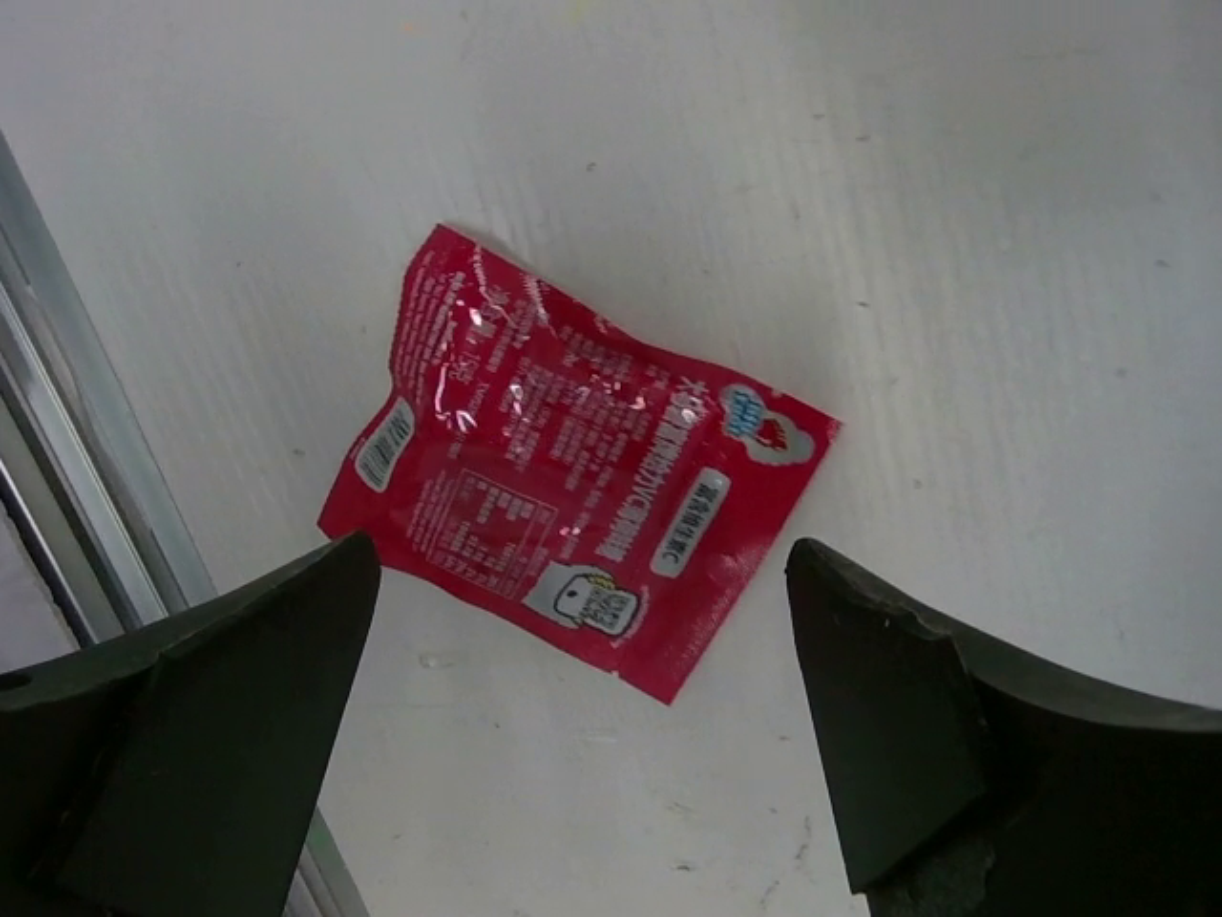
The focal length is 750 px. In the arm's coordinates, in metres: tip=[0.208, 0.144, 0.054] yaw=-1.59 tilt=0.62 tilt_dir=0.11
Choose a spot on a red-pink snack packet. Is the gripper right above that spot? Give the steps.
Red-pink snack packet: at (592, 482)
Spot straight below the gripper: (598, 500)
Gap right in the picture ≈ -0.001 m
Gap up in the picture ≈ 0.005 m
Picture right, in the arm's axes = (cos(yaw), sin(yaw)) = (cos(-1.59), sin(-1.59)) = (-0.019, -1.000)
Picture up, in the arm's axes = (-sin(yaw), cos(yaw)) = (1.000, -0.019)
Move = gap right × picture right + gap up × picture up = -0.001 × (-0.019, -1.000) + 0.005 × (1.000, -0.019) = (0.005, 0.001) m
New position = tip + move = (0.208, 0.144) + (0.005, 0.001) = (0.213, 0.145) m
Length of the move = √(0.005² + 0.001²) = 0.005 m
Lined up (within 0.02 m)? 0.005 < 0.02, so yes
